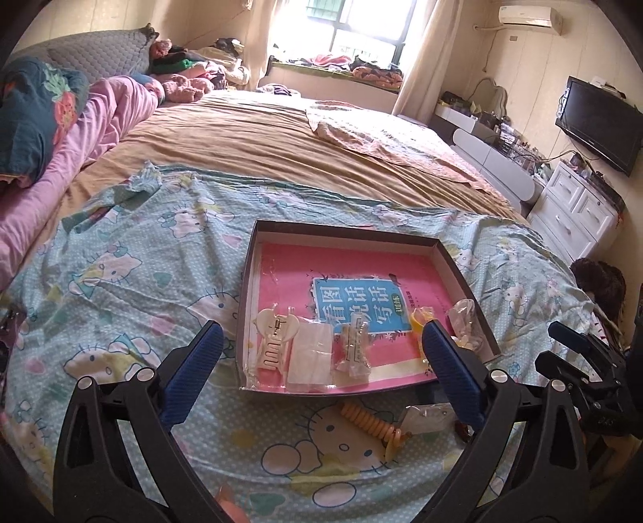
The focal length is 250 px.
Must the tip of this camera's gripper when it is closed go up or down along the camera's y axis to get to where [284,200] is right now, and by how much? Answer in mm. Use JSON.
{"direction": "up", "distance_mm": 138}

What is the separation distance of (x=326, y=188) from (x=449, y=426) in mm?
481

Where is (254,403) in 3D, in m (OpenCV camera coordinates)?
(-0.061, 0.133, 0.191)

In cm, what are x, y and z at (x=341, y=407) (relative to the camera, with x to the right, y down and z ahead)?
(2.0, 14.3, 20.5)

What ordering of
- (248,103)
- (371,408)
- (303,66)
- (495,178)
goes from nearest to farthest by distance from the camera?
(371,408) → (248,103) → (495,178) → (303,66)

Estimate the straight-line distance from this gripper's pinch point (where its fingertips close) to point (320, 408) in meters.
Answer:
0.13

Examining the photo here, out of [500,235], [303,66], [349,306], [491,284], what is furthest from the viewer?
[303,66]

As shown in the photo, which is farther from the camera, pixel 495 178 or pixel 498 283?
pixel 495 178

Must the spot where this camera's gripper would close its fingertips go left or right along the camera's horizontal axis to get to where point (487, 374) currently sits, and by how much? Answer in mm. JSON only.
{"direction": "right", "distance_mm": 58}

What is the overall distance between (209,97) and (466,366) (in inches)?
62.13

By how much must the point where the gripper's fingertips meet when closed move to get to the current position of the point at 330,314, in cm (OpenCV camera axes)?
(1.1, 3.1, 14.9)

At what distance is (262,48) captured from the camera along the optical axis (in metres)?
1.70

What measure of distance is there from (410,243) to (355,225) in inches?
3.99

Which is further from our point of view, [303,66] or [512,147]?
[303,66]

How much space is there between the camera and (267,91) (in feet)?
6.27

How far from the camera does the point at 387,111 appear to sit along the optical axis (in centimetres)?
238.8

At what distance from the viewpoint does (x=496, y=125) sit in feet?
5.51

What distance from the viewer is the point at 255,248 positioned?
0.32m

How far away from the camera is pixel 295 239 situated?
352mm

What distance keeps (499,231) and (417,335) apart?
0.49 meters

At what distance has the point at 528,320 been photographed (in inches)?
13.08

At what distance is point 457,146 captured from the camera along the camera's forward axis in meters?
1.94

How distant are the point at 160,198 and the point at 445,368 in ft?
1.57

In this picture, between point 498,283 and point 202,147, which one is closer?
point 498,283

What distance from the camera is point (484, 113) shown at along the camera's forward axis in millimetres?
1750

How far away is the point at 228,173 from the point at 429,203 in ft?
1.55

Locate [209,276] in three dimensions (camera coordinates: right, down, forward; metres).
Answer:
(-0.138, 0.023, 0.284)
